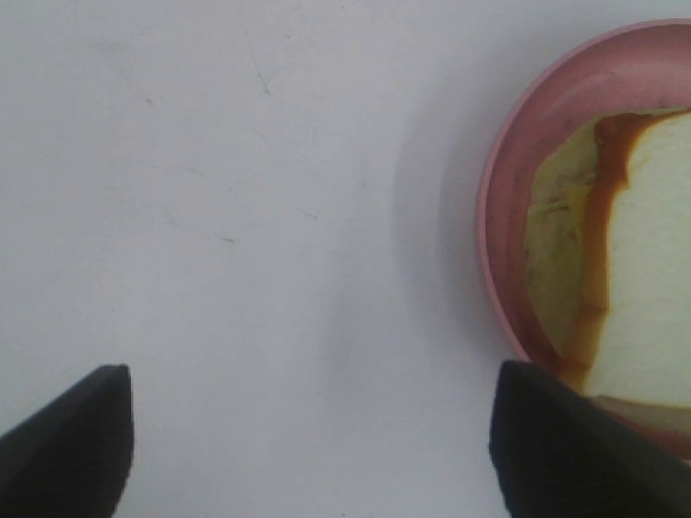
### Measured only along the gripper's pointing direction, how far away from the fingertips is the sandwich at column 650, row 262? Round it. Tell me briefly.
14 centimetres from the fingertips.

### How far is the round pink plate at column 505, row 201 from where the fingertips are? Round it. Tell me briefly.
approx 21 centimetres

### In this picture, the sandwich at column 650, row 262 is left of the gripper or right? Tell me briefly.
Right!

